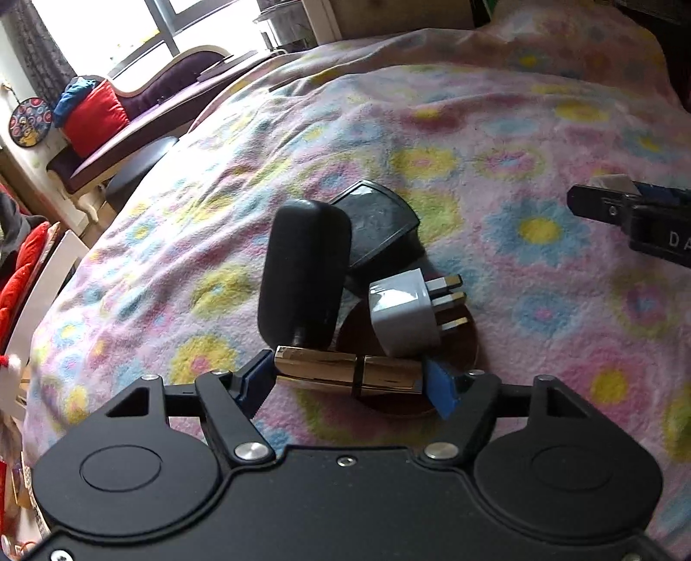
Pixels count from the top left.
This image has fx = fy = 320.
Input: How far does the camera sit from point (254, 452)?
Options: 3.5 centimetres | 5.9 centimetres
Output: 5.9 centimetres
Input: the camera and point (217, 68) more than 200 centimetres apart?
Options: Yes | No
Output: No
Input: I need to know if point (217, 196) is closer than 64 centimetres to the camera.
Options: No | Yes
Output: Yes
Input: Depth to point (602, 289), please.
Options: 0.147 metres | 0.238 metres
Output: 0.147 metres
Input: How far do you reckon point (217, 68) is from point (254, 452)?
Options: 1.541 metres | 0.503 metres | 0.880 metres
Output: 1.541 metres
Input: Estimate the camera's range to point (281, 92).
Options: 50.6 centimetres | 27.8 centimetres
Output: 50.6 centimetres
